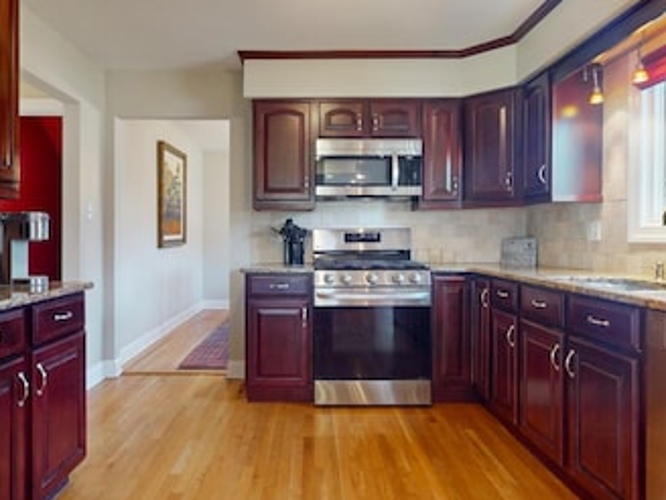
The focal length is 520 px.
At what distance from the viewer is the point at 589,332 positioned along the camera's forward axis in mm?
2176

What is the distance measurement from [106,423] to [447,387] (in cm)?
212

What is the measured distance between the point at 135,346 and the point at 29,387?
282 centimetres

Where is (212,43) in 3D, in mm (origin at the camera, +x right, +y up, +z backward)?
(-826, 1396, -3462)

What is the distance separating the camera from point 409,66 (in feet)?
12.2

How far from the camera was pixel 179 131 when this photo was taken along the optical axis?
6.17m

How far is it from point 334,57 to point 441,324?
1971 millimetres

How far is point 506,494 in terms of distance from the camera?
91.5 inches

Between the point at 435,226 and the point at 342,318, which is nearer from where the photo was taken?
the point at 342,318

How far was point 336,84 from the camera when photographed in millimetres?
3690

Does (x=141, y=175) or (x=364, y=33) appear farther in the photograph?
(x=141, y=175)

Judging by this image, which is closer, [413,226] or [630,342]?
[630,342]

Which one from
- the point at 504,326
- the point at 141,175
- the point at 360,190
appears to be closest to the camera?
the point at 504,326

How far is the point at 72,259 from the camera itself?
3.66m

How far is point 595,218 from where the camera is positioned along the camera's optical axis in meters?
3.18

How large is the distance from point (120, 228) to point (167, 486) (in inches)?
94.7

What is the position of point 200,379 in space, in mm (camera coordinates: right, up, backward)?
(-1038, -988, -4017)

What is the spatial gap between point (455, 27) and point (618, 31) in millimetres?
992

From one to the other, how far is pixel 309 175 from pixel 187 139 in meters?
3.51

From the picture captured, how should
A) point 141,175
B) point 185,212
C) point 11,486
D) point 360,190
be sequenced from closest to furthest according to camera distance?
1. point 11,486
2. point 360,190
3. point 141,175
4. point 185,212

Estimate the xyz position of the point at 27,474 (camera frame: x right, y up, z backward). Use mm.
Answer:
(-1131, -824, -1892)

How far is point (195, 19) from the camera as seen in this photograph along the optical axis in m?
3.06

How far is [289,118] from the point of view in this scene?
12.2 feet
